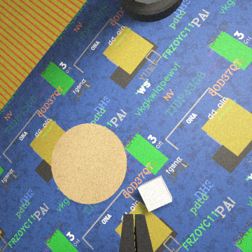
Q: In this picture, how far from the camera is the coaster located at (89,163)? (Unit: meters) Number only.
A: 0.302
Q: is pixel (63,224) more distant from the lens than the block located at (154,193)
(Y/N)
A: Y
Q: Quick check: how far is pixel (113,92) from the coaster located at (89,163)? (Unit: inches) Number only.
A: 3.9
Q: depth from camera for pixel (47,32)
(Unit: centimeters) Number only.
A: 124.3
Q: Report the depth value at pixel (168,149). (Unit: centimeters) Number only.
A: 28.9
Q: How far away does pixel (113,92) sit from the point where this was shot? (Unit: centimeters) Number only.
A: 31.2
